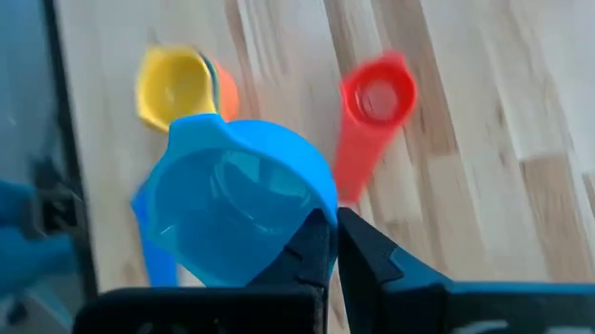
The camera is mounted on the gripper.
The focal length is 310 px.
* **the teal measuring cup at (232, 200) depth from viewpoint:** 13.3 cm
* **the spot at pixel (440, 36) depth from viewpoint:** 28.5 cm
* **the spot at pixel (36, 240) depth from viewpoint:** 31.6 cm
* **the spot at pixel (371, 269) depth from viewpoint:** 6.3 cm
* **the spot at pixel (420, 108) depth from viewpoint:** 28.6 cm
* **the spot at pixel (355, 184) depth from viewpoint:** 28.1 cm
